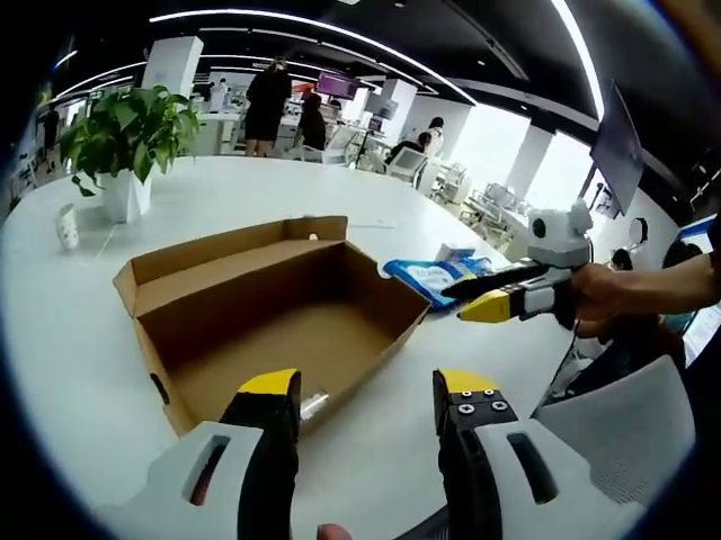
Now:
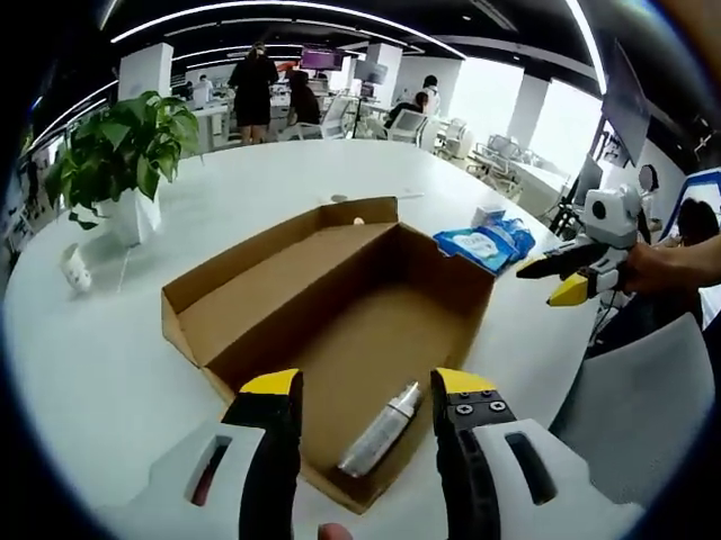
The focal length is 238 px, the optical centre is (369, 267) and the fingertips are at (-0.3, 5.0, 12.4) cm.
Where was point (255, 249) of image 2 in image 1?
[216, 244]
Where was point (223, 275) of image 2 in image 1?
[186, 260]
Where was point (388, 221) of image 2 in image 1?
[336, 238]
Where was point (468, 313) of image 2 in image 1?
[396, 335]
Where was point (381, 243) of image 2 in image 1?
[323, 257]
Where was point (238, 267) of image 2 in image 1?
[200, 256]
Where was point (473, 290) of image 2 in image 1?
[407, 315]
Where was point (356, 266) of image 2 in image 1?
[294, 273]
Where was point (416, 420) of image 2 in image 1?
[324, 427]
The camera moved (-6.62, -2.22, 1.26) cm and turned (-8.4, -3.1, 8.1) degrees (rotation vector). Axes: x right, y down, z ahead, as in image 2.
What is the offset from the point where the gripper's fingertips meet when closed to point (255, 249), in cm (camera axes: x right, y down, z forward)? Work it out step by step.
Match in image 1: (216, 244)
Lens distortion: too large to triangulate
Depth: about 31.1 cm
Right of the camera: about -16.3 cm
Down from the camera: about -2.6 cm
From the fingertips = (right, down, depth) - fingertips = (-16.3, -2.6, 31.1) - (-0.3, 5.0, 12.4) = (-16.0, -7.6, 18.7) cm
Between the fingers? no
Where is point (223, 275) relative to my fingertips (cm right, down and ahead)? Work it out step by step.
Match in image 1: (186, 260)
Lens distortion: too large to triangulate
Depth: about 27.5 cm
Right of the camera: about -19.5 cm
Down from the camera: about 1.0 cm
From the fingertips = (right, down, depth) - fingertips = (-19.5, 1.0, 27.5) - (-0.3, 5.0, 12.4) = (-19.2, -4.0, 15.1) cm
Between the fingers? no
